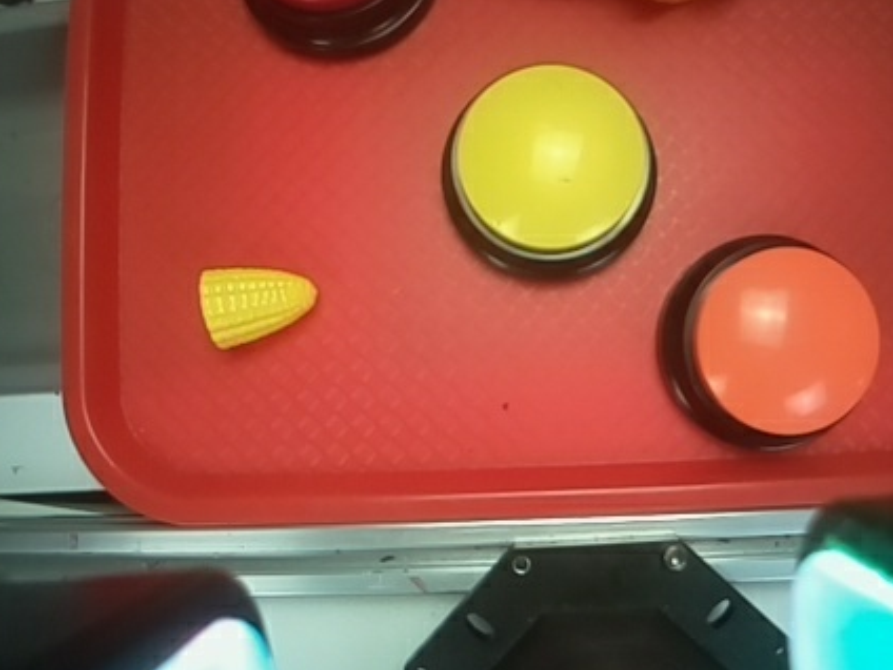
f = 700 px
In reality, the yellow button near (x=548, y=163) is 8.0 centimeters wide.
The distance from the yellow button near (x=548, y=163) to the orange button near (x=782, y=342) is 11.0 centimeters.
